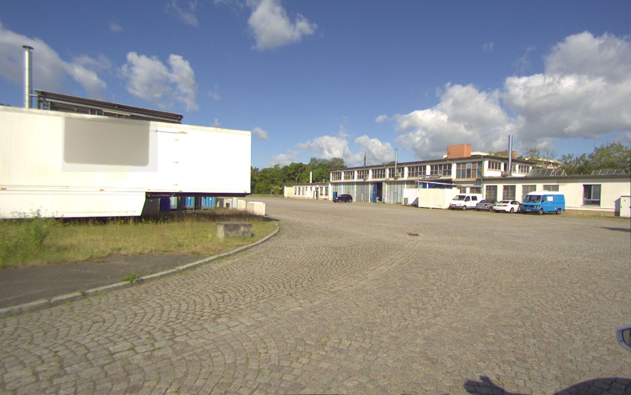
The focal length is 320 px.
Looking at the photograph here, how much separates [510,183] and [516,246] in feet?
125

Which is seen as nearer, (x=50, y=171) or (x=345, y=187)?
(x=50, y=171)

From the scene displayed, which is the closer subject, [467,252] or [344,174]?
[467,252]

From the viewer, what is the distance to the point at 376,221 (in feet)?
62.4

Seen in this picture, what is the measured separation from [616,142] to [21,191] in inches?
4025

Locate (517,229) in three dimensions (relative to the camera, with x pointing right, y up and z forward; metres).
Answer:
(9.20, -1.31, 14.93)

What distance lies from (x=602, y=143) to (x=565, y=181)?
5285 cm

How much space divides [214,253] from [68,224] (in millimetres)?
5929

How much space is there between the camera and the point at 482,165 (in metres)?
46.0

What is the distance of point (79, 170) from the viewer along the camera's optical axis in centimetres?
1067

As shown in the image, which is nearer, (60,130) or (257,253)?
(257,253)

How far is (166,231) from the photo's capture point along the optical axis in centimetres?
1027

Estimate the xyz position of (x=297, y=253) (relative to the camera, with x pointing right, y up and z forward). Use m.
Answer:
(-0.52, -1.31, 8.22)

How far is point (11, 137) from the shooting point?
9.83 meters

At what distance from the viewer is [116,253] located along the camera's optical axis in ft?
23.1

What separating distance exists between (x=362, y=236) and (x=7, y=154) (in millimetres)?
11618

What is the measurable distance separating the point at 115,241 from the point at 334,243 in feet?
19.4

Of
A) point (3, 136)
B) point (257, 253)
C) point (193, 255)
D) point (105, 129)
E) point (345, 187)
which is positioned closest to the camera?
point (193, 255)

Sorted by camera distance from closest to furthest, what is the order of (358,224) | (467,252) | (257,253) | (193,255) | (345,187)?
(193,255) → (257,253) → (467,252) → (358,224) → (345,187)

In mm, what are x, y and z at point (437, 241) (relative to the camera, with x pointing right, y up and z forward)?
(4232, -1403, 11415)

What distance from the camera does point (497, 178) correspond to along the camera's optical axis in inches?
1727

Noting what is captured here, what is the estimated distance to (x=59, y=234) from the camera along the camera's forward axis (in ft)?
24.8

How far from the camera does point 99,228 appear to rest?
31.7 ft
